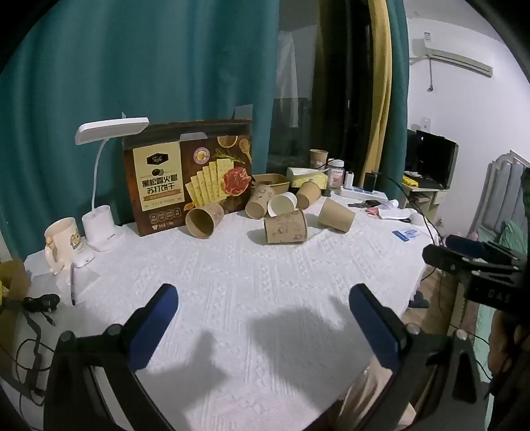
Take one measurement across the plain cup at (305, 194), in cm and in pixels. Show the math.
Real size ≈ 6.0 cm
Edges: (299, 188), (313, 202)
Size in the image = √((313 − 299)² + (202 − 188)²) = 20 px
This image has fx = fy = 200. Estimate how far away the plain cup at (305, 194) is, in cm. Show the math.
Distance = focal length × real size ÷ size in the image = 200 × 6.0 ÷ 20 = 60.0 cm
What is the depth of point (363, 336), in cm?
24.1
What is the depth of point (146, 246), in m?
0.408
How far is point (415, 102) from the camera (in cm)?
132.0
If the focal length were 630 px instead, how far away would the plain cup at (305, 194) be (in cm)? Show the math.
Distance = focal length × real size ÷ size in the image = 630 × 6.0 ÷ 20 = 189.0 cm
